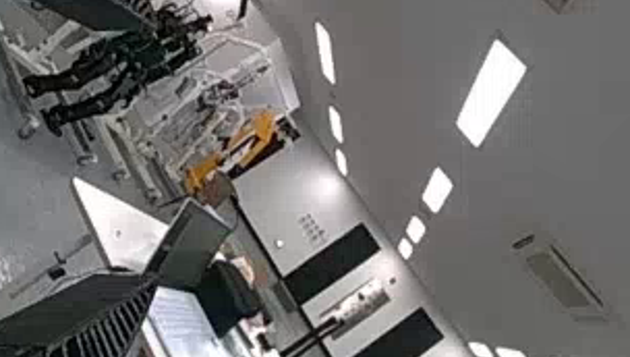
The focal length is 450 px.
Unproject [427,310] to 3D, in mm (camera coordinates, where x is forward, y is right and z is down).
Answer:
(9488, 2347, 2722)

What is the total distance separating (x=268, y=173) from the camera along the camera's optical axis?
9.050m

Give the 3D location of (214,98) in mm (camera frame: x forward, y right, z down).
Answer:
(4413, -990, -791)

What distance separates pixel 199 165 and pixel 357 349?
5510mm

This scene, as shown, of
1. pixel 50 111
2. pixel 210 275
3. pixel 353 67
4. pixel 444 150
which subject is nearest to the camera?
pixel 210 275

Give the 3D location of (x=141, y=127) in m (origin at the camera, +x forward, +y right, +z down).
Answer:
(5.127, -1.975, -0.585)

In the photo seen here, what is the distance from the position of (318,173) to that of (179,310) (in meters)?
7.907

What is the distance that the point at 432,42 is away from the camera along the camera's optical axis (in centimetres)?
352.2

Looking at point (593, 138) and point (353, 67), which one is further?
point (353, 67)

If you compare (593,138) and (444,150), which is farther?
(444,150)

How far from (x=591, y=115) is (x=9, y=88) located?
11.651 feet

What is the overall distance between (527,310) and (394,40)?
11.155 feet

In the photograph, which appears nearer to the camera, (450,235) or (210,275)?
(210,275)

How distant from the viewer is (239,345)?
1499 millimetres

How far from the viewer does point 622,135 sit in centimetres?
233.3

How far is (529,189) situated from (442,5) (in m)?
1.601

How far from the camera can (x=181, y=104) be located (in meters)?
5.056

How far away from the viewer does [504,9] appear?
255.6 centimetres

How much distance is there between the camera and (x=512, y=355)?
6772 millimetres

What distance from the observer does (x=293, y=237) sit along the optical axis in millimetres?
9104

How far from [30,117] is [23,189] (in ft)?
1.859

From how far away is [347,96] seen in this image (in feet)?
21.383

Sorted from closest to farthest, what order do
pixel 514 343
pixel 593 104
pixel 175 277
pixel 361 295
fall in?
1. pixel 175 277
2. pixel 593 104
3. pixel 514 343
4. pixel 361 295
